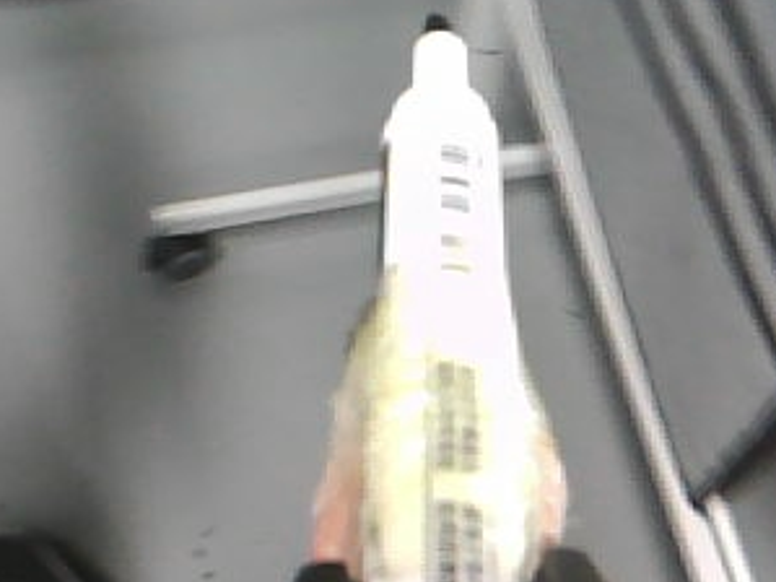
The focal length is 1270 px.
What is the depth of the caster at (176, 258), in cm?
117.9
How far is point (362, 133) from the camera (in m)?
1.303
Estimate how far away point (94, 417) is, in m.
1.158
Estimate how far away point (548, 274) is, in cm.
124.2
